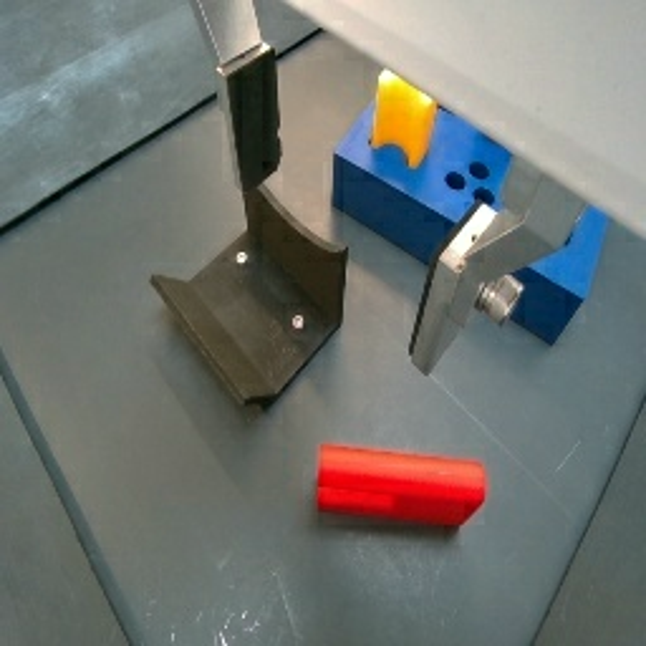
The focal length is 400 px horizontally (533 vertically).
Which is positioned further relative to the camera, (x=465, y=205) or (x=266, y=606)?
(x=465, y=205)

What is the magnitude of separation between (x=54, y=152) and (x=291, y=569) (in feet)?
1.263

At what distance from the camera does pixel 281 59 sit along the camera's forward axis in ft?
1.729

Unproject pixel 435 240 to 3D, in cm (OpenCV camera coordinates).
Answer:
(10.7, -5.5, 35.3)

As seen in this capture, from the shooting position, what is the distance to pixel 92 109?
41.6 centimetres

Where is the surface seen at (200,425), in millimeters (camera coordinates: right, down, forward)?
(-89, 59, 303)

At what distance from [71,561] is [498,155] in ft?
1.369

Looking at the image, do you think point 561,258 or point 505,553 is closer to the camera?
point 505,553

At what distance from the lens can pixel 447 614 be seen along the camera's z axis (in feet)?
0.817

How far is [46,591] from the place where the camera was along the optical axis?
8.98 inches

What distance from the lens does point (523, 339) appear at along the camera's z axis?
0.339m

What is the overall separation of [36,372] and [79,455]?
2.95 inches

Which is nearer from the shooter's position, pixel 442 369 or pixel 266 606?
pixel 266 606

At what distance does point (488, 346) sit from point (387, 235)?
0.398ft

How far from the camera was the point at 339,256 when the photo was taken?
0.944 ft

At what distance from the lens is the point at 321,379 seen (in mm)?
321

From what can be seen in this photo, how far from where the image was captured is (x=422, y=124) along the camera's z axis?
0.335 metres
